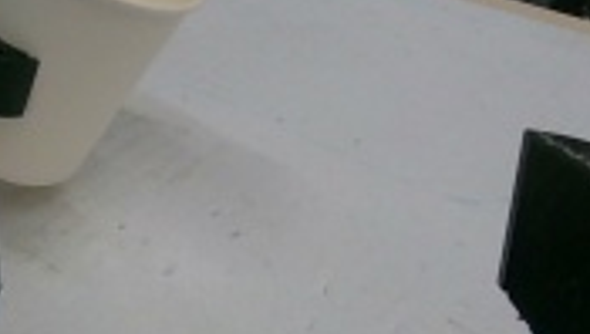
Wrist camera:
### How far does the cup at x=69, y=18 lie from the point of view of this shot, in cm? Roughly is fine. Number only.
23

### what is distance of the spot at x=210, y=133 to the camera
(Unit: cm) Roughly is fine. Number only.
34

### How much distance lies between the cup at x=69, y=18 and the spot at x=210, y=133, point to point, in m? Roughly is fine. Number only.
0.12

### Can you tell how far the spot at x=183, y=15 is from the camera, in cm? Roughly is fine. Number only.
25

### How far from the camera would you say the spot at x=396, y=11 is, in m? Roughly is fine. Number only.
0.47

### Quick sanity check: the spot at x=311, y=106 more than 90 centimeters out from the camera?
No.

